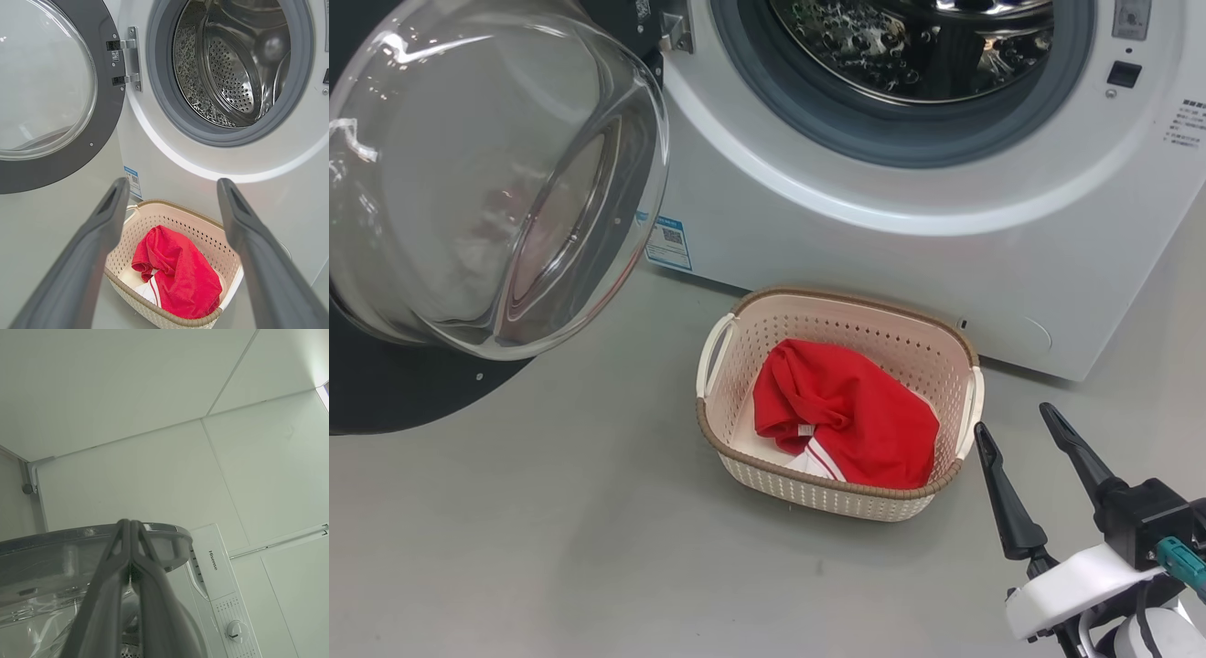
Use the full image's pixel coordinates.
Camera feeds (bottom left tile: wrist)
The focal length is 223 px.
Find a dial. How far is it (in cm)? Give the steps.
Position in the image: (237, 630)
Edges: (226, 631), (248, 631)
Apparent size = 248 - 226 = 22 px
Physical size ≈ 5.7 cm
Depth = focal length * physical size / apparent size = 223 * 5.7 / 22 = 57.8 cm
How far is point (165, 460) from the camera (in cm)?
121.6
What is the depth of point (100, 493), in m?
1.193
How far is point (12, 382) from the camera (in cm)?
68.0
